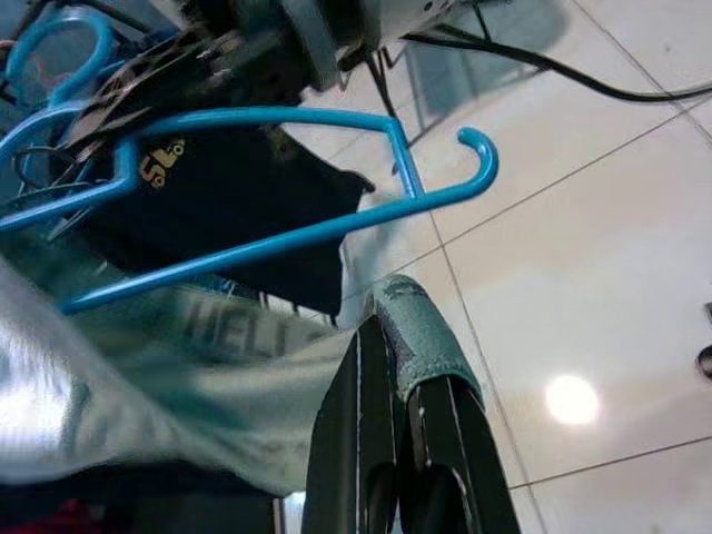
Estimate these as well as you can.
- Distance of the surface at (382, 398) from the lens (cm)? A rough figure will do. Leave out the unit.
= 7
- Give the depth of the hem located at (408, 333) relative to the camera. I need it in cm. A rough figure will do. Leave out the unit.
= 8
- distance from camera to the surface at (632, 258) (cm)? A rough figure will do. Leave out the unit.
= 85
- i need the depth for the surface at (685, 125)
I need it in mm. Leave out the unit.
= 887
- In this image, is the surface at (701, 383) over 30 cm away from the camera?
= Yes
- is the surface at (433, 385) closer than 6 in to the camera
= Yes
